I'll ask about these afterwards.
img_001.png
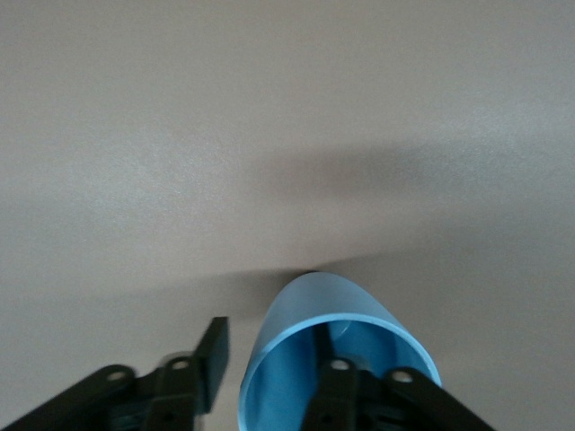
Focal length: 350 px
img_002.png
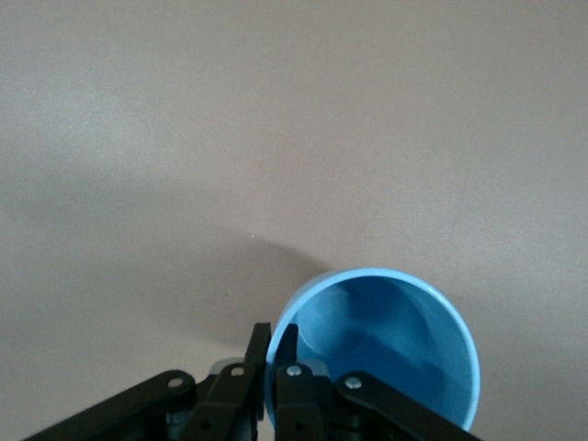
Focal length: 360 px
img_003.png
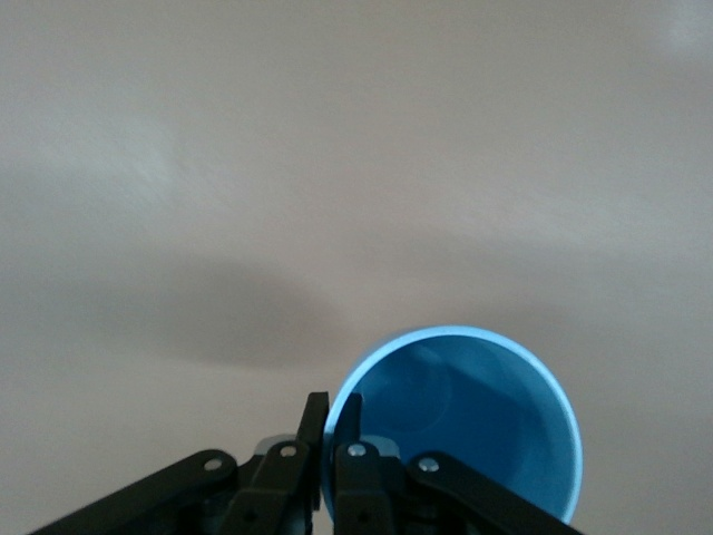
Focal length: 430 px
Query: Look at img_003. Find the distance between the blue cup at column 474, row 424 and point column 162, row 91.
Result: About 290mm
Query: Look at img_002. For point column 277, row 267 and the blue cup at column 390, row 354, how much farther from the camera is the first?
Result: About 51mm
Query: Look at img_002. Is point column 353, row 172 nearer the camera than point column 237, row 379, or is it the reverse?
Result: Point column 237, row 379
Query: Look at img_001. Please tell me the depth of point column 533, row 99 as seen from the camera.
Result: About 217mm
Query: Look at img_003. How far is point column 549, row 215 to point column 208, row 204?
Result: About 255mm
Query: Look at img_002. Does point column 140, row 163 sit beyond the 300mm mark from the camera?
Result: No
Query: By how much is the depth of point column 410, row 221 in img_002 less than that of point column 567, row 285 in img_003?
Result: 102mm
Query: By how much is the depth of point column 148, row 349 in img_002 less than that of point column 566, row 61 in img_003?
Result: 78mm
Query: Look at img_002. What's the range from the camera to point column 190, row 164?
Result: About 237mm
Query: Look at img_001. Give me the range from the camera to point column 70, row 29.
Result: About 208mm
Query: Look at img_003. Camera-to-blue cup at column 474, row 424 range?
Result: About 188mm
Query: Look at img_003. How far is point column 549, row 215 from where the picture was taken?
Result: About 330mm
